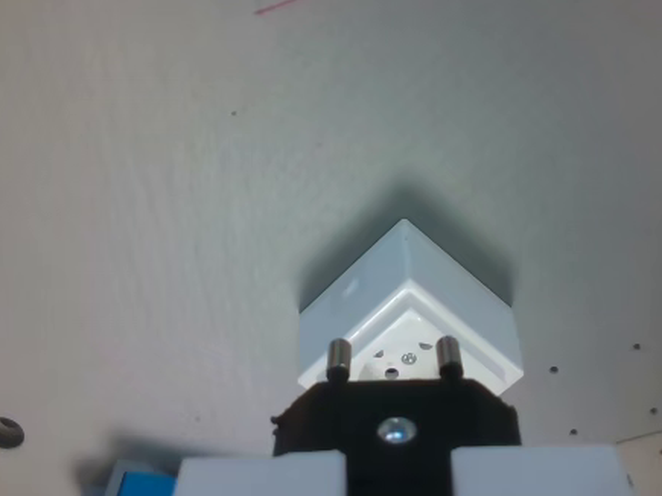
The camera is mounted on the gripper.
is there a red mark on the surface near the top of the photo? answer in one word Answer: yes
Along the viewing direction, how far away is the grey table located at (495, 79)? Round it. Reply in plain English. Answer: Seen from the camera, the grey table located at (495, 79) lies at a depth of 33 centimetres.
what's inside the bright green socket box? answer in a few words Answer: the socket box is white, not green; it has holes and a screw
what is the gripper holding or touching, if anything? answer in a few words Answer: a black plug with two metal pins
